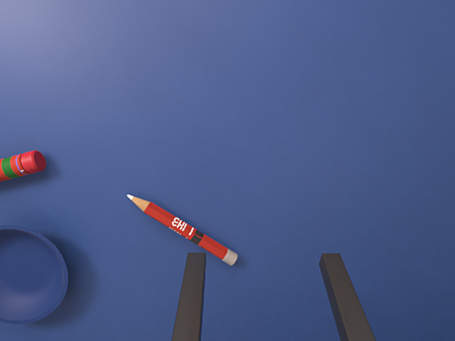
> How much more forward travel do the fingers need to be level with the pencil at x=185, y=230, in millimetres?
71 millimetres
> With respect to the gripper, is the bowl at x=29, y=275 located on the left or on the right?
left
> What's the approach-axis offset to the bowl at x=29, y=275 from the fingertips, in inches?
2.1 inches
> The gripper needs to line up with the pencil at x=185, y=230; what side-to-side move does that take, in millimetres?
left by 51 millimetres
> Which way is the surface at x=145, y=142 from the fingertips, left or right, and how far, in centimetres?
left by 8.2 centimetres
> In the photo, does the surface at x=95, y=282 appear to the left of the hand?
yep
